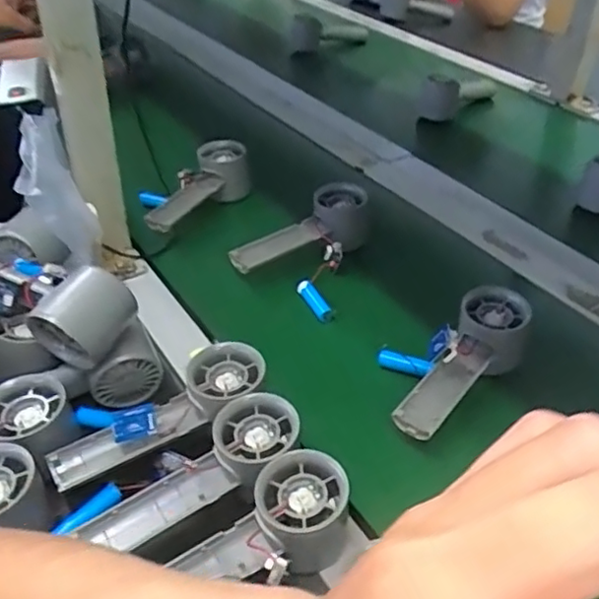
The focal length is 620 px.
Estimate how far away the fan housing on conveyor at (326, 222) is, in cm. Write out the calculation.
Edges: (228, 253), (369, 222)
Actual size ≈ 15.3 cm
Size in pixels = sqrt((369 - 228)^2 + (253 - 222)^2) = 144 px
Distance = focal length * actual size / size in pixels = 620 * 15.3 / 144 = 65.9 cm
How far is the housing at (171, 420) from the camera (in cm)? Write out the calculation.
Edges: (57, 486), (256, 349)
Actual size ≈ 17.6 cm
Size in pixels = sqrt((256 - 57)^2 + (486 - 349)^2) = 242 px
Distance = focal length * actual size / size in pixels = 620 * 17.6 / 242 = 45.1 cm
